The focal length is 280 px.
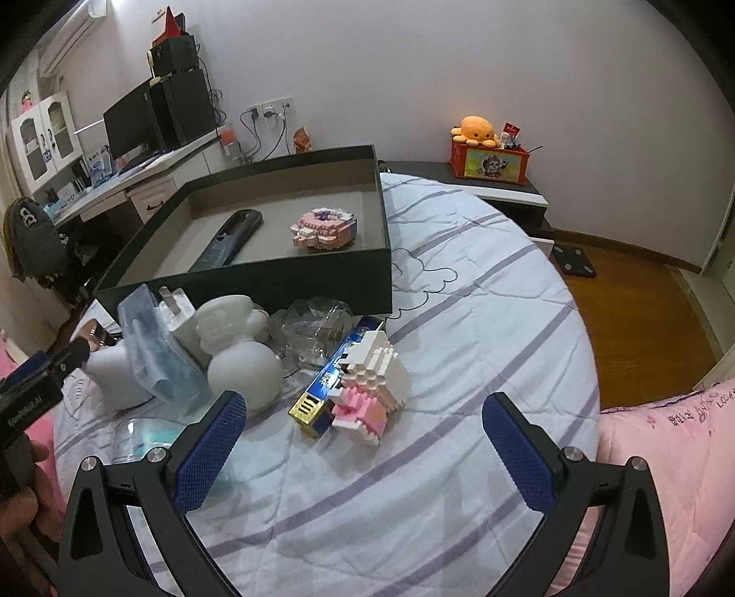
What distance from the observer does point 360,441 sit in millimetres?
128

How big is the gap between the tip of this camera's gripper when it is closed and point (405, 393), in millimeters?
28

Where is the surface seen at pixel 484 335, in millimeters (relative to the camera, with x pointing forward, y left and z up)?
(180, -83, -14)

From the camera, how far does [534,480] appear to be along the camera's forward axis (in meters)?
0.063

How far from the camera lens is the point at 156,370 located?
0.137 meters

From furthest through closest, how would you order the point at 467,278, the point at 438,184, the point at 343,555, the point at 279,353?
the point at 438,184, the point at 467,278, the point at 279,353, the point at 343,555

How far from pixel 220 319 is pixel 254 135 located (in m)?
1.452

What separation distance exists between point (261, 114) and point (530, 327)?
58.35 inches

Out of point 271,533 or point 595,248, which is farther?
point 595,248

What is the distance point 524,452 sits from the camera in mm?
71

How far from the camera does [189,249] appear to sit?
0.969ft

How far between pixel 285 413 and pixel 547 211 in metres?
1.709

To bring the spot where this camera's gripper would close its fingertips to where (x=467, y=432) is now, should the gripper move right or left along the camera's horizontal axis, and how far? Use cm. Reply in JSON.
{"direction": "right", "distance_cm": 5.7}

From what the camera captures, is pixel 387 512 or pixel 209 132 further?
pixel 209 132

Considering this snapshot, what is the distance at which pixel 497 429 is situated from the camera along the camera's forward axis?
9.3 centimetres

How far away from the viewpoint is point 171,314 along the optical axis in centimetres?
16.2

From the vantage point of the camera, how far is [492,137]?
3.019 feet

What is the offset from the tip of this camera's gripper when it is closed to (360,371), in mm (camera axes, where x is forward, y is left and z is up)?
(4, 2, 10)

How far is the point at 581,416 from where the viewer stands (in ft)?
0.430

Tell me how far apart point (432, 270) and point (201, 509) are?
24.2 centimetres

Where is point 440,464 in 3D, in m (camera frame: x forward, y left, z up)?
(0.129, -0.040, -0.078)

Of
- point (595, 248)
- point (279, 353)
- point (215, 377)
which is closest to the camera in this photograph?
point (215, 377)

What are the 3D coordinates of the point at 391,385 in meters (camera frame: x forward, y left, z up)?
(0.135, -0.014, -0.035)

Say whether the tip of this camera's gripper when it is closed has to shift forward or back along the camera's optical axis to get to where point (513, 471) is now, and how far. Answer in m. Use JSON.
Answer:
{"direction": "back", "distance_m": 0.053}

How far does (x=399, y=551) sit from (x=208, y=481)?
0.095 metres

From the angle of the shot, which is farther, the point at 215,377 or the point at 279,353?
the point at 279,353

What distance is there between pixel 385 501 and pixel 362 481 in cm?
1.6
